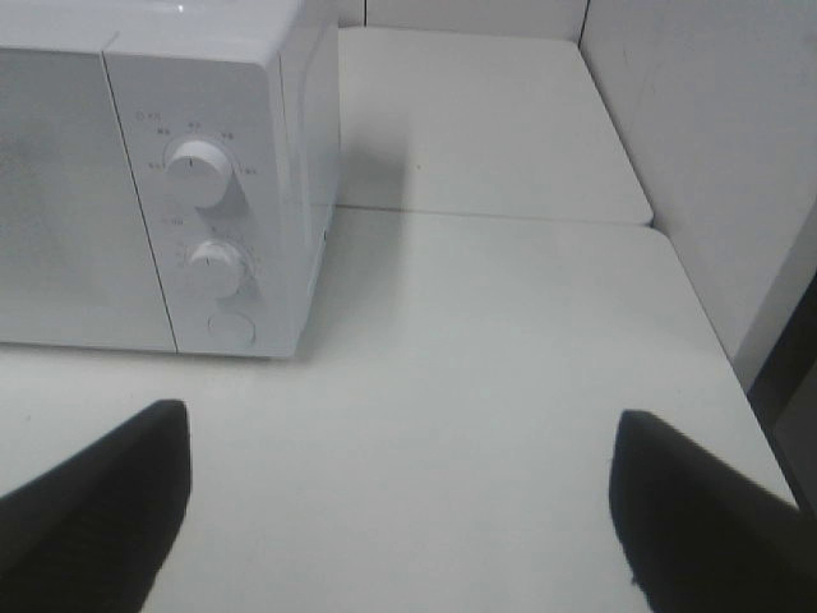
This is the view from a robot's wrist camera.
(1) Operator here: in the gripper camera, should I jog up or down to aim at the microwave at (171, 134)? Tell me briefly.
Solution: Up.
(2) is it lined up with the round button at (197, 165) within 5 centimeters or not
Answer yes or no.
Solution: No
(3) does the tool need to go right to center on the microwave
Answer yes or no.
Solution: No
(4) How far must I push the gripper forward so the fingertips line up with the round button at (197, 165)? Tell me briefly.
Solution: Roughly 27.2 centimeters.
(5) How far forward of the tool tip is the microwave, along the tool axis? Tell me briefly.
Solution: 27.8 centimeters or so.
